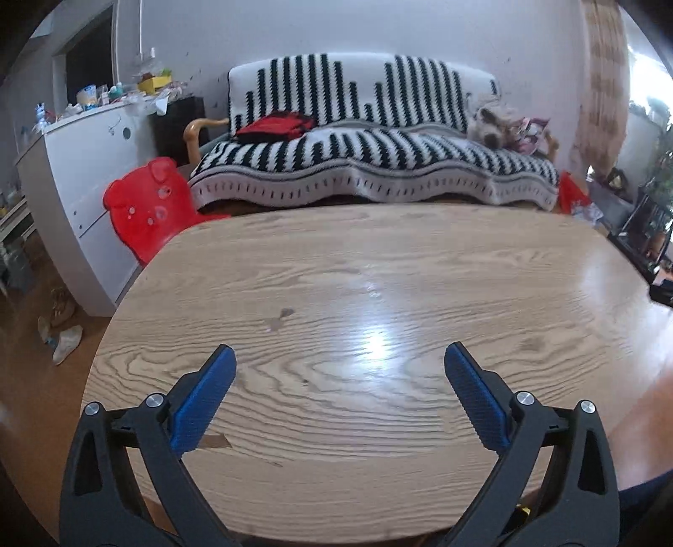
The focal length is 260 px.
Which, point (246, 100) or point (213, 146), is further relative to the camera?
point (246, 100)

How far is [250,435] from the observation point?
0.638ft

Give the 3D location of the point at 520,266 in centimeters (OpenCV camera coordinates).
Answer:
(31.5, -1.0, 36.2)

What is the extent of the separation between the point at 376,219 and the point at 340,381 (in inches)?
12.87

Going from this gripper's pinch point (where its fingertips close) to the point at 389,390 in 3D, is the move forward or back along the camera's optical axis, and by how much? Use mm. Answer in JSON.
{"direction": "forward", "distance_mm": 100}

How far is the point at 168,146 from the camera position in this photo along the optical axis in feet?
3.770

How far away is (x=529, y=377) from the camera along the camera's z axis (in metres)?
0.215

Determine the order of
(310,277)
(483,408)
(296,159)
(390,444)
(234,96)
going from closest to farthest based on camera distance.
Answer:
(483,408)
(390,444)
(310,277)
(296,159)
(234,96)

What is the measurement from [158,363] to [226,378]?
23.4cm

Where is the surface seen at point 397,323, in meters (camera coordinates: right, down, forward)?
(0.071, 0.060, 0.294)

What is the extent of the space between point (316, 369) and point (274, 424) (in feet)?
0.237

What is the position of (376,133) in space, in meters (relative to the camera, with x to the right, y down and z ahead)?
(0.172, -0.609, 1.003)

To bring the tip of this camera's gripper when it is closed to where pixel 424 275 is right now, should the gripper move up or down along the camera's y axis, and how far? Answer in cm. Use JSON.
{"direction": "up", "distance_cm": 3.1}

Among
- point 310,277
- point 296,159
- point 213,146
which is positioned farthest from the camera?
point 213,146

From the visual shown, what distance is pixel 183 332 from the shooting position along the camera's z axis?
0.286 metres

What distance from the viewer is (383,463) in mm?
174

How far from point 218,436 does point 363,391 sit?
150 millimetres

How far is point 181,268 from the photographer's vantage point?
0.390 m

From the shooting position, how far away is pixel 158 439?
4.8 cm

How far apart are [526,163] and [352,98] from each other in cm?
90.7

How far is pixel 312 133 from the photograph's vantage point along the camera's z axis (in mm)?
966

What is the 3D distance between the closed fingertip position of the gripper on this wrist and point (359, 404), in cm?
12.8

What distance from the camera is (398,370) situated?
246 millimetres

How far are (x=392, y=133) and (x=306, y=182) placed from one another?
468mm

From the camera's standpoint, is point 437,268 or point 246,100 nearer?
point 437,268

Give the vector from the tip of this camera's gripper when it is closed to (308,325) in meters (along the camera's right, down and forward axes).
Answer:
(-0.034, 0.026, 0.167)

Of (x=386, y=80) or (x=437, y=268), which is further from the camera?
(x=386, y=80)
